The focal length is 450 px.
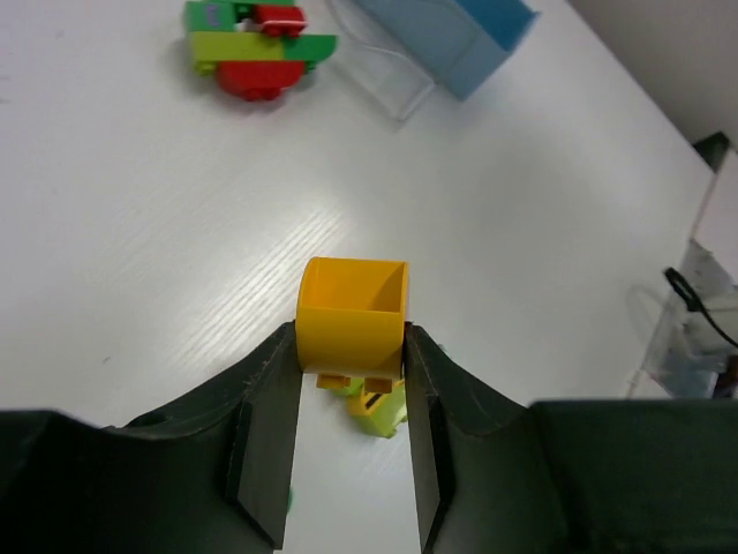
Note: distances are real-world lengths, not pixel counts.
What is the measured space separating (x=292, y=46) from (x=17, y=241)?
0.229m

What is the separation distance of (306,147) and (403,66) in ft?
0.470

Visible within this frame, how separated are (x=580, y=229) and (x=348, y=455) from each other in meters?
0.337

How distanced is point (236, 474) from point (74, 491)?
37mm

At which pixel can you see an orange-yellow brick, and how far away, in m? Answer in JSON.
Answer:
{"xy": [352, 317], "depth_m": 0.130}

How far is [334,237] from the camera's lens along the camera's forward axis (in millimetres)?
362

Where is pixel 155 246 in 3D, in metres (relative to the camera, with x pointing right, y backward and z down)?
(-0.149, -0.306, -0.021)

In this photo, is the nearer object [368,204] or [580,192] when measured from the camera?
[368,204]

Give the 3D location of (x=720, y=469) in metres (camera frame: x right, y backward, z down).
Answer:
(0.024, -0.031, 0.013)

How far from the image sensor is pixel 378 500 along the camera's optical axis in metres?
0.325

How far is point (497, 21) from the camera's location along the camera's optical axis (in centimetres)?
44.4

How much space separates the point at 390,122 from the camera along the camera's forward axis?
412 millimetres

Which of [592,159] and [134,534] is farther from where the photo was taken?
[592,159]

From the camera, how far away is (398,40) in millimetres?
437

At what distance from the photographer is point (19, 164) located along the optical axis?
0.285 metres

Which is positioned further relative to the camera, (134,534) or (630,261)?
(630,261)

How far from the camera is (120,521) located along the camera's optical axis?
4.7 cm

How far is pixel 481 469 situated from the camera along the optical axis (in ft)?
0.165
